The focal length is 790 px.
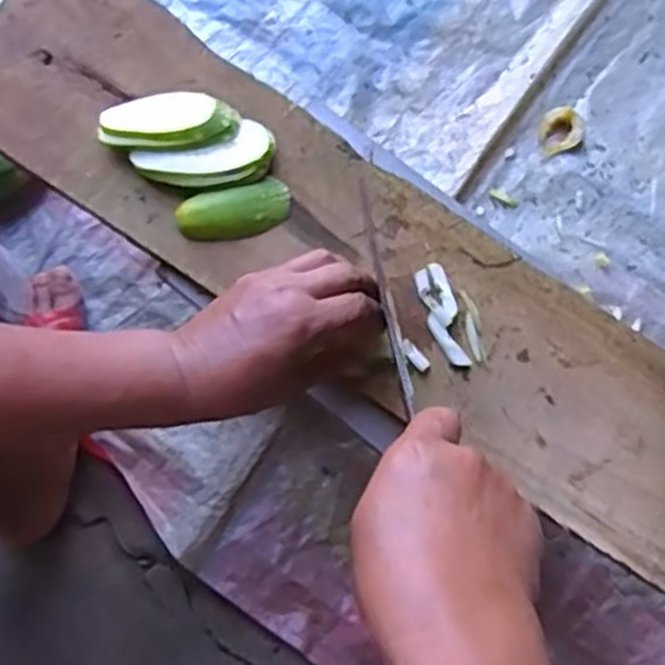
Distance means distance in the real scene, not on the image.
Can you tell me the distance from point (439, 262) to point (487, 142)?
11.40 inches

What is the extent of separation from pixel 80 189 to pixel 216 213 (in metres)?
0.103

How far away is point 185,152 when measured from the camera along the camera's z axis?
0.548 m

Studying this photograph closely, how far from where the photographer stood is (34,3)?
0.596m

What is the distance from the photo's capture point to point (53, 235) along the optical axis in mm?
774

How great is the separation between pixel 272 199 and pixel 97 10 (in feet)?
0.690

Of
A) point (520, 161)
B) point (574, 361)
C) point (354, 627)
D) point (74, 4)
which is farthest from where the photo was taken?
point (520, 161)

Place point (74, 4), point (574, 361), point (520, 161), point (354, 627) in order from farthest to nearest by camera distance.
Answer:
point (520, 161) → point (354, 627) → point (74, 4) → point (574, 361)

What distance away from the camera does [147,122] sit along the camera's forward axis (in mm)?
556

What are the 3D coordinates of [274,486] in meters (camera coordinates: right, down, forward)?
(-0.052, 0.138, 0.718)

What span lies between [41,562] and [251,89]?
17.87 inches

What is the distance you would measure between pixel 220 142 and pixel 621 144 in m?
0.445

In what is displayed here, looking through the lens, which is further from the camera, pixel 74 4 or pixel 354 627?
pixel 354 627

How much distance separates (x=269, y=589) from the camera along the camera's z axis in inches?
27.34

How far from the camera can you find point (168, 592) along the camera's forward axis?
712mm

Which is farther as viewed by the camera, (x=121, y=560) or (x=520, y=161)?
(x=520, y=161)

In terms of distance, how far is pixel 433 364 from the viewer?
1.745 feet

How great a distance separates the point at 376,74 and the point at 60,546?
1.804 feet

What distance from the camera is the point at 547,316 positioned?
542 mm

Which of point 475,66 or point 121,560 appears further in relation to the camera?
point 475,66

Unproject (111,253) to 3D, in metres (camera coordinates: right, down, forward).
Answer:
(-0.215, -0.077, 0.770)

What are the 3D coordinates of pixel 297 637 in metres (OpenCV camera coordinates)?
(-0.030, 0.261, 0.691)

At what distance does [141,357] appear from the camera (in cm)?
43.9
